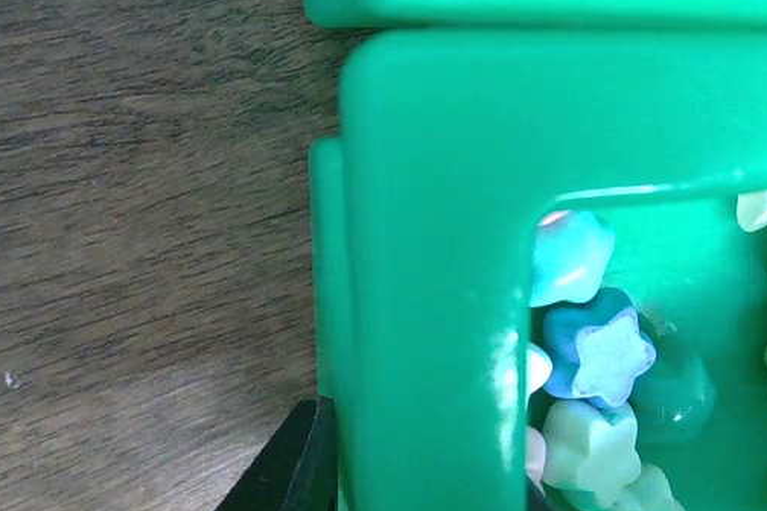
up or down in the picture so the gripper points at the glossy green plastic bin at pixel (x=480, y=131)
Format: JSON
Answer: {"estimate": "up"}
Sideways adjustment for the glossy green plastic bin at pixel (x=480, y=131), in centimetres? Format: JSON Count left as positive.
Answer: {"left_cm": -1.0}
